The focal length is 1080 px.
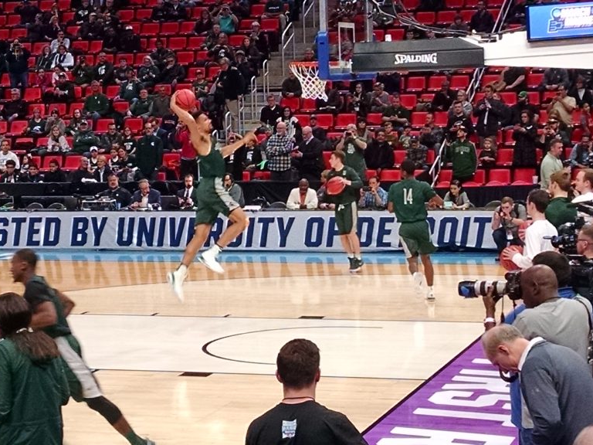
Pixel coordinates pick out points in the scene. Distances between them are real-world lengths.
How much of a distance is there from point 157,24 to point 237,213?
17.8 m

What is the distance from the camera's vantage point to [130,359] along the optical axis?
11.0 metres

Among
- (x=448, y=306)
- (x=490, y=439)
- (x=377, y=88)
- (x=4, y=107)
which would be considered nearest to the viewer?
(x=490, y=439)

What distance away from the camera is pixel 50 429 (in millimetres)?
5636

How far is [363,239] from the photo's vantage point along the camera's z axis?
20654mm

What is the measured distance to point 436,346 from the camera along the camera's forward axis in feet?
36.7

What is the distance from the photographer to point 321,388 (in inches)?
374

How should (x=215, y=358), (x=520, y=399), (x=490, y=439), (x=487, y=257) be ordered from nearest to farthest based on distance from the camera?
(x=520, y=399)
(x=490, y=439)
(x=215, y=358)
(x=487, y=257)

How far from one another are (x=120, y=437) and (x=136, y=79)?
19812mm

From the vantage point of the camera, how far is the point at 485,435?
7.82 m

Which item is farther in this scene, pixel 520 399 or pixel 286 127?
pixel 286 127

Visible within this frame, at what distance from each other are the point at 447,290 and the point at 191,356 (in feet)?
17.3

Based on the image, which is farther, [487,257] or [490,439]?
[487,257]

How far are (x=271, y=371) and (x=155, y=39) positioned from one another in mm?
20105

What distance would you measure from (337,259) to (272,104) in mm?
5779

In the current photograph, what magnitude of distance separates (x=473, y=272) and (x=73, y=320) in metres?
6.70

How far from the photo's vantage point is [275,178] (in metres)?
22.5

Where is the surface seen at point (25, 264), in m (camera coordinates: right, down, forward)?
(-1.69, 0.26, 6.71)

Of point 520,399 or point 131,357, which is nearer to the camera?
point 520,399

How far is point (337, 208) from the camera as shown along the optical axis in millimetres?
17164

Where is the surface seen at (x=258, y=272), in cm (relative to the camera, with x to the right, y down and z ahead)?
(-64, 83, 1804)

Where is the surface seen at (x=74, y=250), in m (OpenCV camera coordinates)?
(-4.61, 0.59, 22.44)

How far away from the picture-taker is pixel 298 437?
414 centimetres
